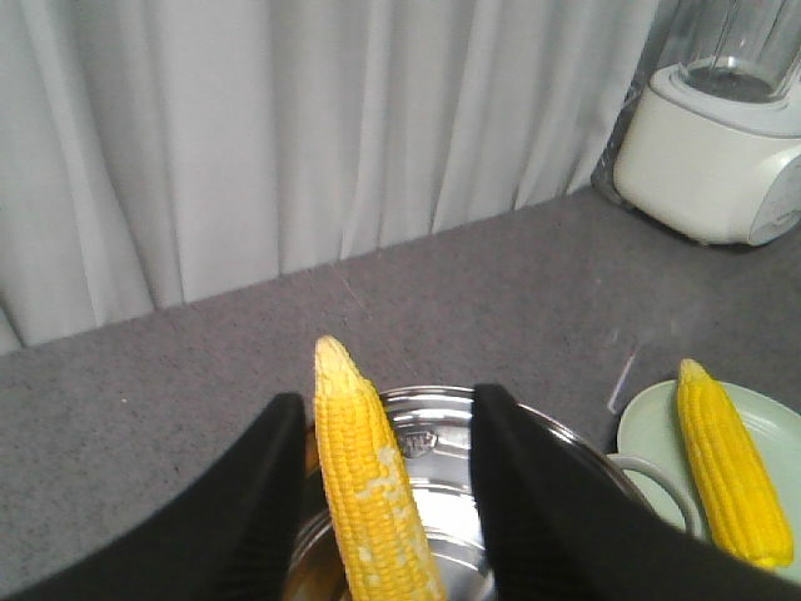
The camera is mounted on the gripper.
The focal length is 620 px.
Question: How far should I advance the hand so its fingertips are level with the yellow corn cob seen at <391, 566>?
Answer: Counting only the direction the gripper points, the yellow corn cob seen at <391, 566> is ahead of the jaw tips by 0.151m.

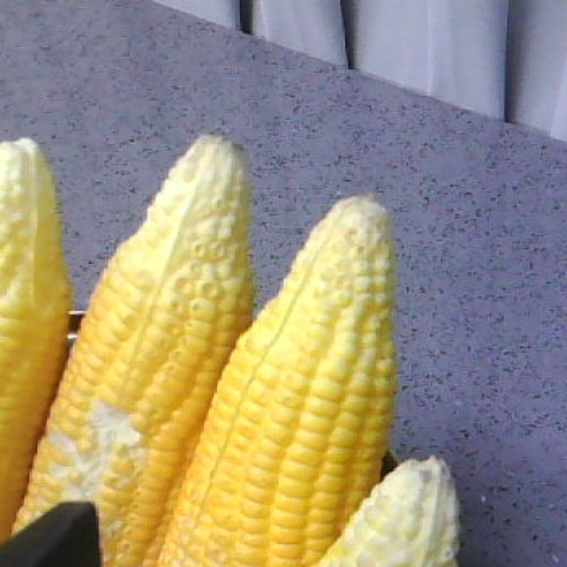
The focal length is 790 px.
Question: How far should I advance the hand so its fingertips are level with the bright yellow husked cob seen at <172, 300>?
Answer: Counting only the direction the gripper points, the bright yellow husked cob seen at <172, 300> is ahead of the jaw tips by 0.083m.

